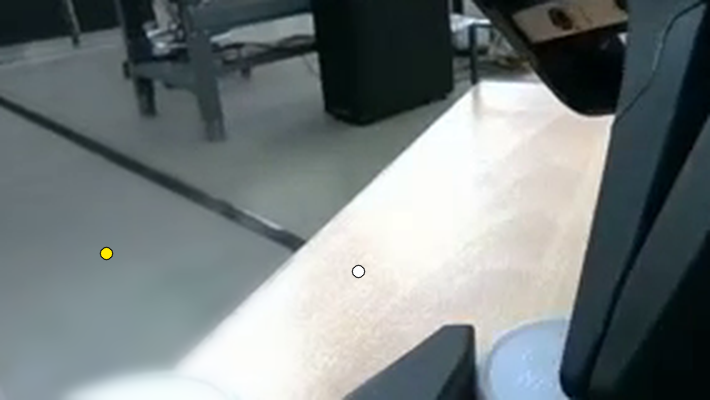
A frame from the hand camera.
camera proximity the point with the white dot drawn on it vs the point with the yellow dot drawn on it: The point with the white dot drawn on it.
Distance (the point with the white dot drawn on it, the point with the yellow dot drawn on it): 2.5 meters.
